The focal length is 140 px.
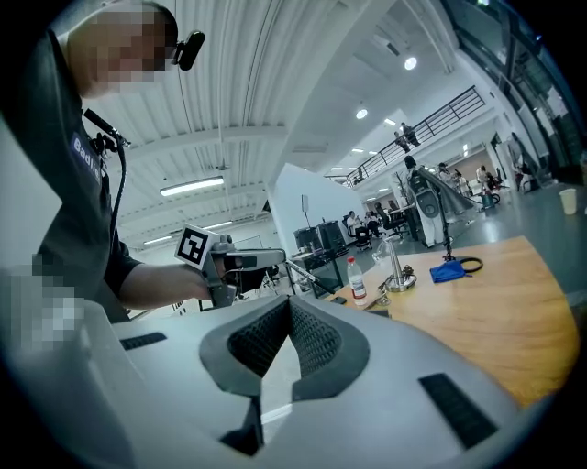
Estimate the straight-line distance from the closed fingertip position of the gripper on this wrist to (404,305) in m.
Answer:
0.600

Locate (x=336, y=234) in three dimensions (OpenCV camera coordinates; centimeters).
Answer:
(118.9, 7.4, 373.7)

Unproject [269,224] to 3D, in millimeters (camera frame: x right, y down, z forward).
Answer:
(-850, -231, 4862)

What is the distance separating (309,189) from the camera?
398.5 cm

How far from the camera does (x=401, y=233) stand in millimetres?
3198

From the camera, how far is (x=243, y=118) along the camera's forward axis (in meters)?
1.598

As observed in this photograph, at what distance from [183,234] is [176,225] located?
17.578ft

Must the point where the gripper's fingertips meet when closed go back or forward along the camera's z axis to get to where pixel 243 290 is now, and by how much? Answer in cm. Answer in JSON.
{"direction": "forward", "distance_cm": 13.7}

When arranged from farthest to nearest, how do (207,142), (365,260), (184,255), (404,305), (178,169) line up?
(365,260)
(178,169)
(207,142)
(404,305)
(184,255)

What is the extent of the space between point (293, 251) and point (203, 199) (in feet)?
9.160

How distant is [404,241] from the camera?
109.52 inches

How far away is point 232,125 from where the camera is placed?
5.354 feet

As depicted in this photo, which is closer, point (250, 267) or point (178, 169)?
point (250, 267)

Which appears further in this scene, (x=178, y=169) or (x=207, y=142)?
(x=178, y=169)

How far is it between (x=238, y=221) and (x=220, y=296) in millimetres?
4718

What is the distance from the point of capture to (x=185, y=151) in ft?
5.632

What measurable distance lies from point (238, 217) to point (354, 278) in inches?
179.59

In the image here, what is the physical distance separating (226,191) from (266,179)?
1.086m

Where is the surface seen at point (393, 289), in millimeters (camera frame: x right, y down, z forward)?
(481, 278, 556)

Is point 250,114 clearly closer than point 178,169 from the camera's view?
Yes

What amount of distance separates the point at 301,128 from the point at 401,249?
114.60 inches

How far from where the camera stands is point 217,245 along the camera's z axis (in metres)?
0.223

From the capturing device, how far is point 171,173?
78.57 inches

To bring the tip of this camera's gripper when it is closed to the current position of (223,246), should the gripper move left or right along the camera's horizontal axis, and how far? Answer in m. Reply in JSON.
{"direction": "left", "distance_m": 0.117}

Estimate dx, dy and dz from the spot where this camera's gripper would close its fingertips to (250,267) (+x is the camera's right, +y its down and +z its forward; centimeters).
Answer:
(-6.5, 0.9, 11.9)

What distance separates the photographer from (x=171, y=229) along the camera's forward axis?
3870 millimetres

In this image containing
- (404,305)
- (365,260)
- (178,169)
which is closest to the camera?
(404,305)
